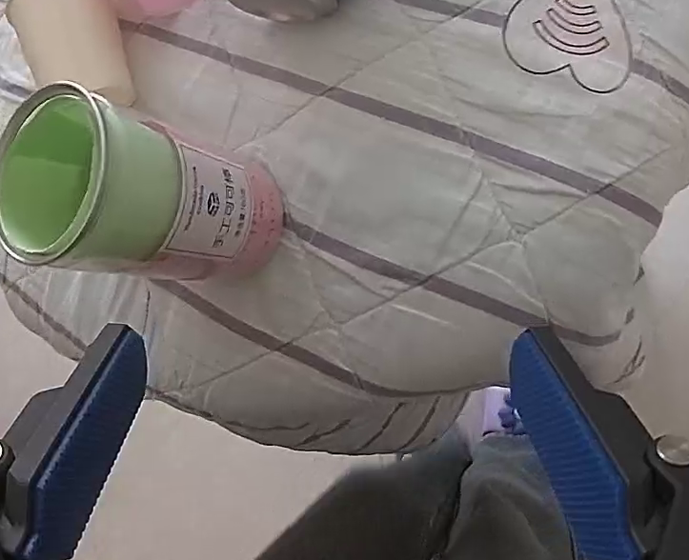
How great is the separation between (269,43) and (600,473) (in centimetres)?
27.6

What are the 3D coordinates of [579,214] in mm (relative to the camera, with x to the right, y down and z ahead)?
(104, -26, 245)

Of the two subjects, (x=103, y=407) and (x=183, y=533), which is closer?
(x=103, y=407)

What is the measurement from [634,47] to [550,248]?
0.333 feet

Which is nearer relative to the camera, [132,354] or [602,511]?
[602,511]

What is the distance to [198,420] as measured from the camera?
3.712 feet

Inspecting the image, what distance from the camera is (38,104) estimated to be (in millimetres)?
193

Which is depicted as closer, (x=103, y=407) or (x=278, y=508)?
(x=103, y=407)

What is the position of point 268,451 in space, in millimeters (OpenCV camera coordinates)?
(-141, 331, 1084)

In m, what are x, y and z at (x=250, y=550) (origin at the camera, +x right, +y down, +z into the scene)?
(-0.184, 0.561, 1.104)

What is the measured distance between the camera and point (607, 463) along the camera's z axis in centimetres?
8.0

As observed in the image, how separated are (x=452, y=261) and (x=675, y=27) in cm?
15.5

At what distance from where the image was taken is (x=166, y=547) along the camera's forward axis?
1.175m

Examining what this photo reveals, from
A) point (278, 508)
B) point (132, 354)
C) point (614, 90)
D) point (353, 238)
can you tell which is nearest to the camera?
point (132, 354)

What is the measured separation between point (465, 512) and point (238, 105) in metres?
0.462

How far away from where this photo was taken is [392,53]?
10.63 inches

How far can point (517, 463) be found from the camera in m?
0.681

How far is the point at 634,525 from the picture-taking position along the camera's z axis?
0.234 ft

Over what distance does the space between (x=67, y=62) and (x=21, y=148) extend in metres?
0.107

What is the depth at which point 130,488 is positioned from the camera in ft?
3.942

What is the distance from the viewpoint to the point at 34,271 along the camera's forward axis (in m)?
0.354

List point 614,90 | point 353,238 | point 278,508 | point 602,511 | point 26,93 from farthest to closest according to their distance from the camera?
point 278,508 → point 26,93 → point 353,238 → point 614,90 → point 602,511

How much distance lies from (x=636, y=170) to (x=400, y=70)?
4.78 inches
